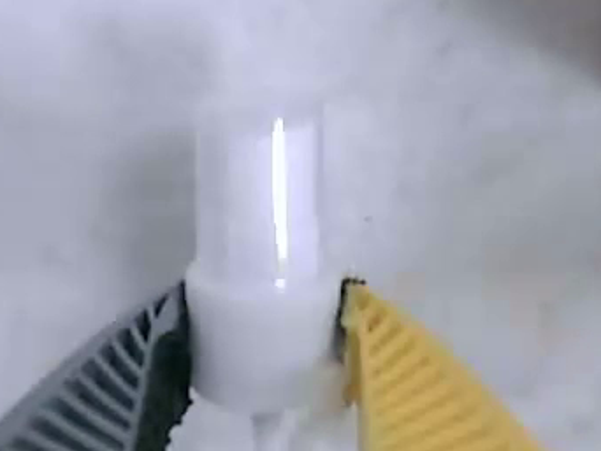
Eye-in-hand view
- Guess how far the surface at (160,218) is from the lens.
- 0.142 m
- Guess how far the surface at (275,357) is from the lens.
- 0.113 m
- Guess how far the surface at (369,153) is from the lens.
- 0.139 m
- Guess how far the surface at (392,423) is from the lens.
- 0.096 m
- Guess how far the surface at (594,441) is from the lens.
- 0.153 m
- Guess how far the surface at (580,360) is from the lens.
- 0.149 m
